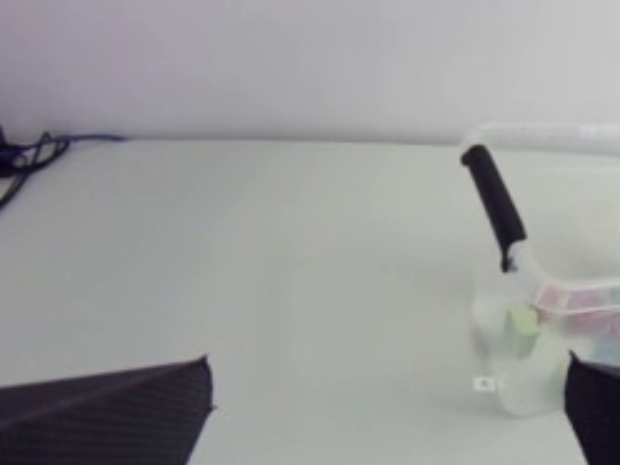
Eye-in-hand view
Depth reading at the surface at 91,56 in metres?
0.714
Camera-to-surface at 111,336 range in metres?
0.516
I need to know which of the surface at 308,56 and the surface at 8,273 is farther from the camera.
surface at 308,56
